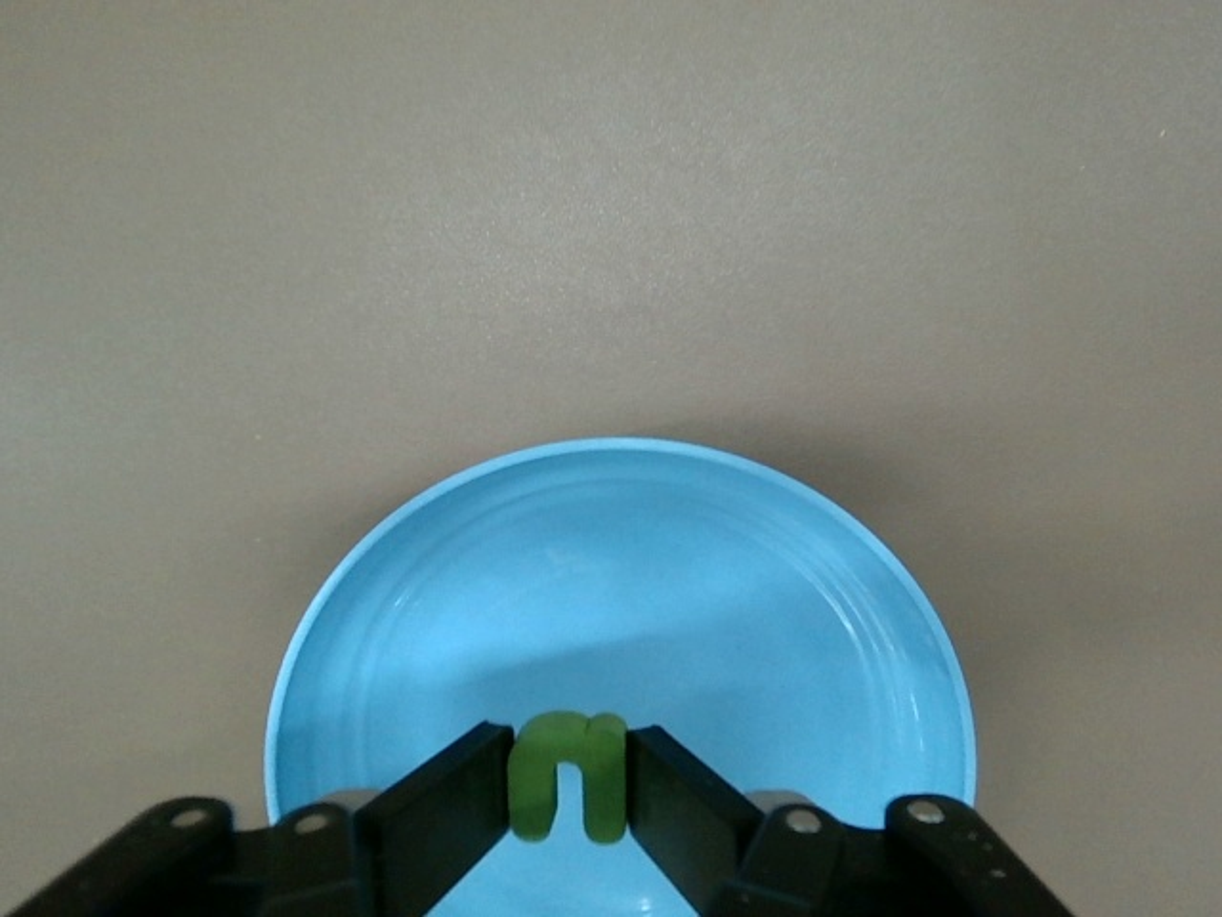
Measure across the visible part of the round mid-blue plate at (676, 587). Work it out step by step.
Physical size ≈ 17.4 cm
Opposite edges: (298, 628), (945, 635)
Apparent size = √((945 − 298)² + (635 − 628)²) = 647 px
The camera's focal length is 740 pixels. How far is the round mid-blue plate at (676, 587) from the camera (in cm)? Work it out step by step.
Depth = focal length × physical size ÷ apparent size = 740 × 17.4 ÷ 647 = 19.9 cm
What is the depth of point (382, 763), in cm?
22.1
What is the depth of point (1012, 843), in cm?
23.4
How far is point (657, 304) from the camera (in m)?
0.211
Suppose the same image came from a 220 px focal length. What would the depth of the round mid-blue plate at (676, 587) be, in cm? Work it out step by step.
Depth = focal length × physical size ÷ apparent size = 220 × 17.4 ÷ 647 = 5.9 cm
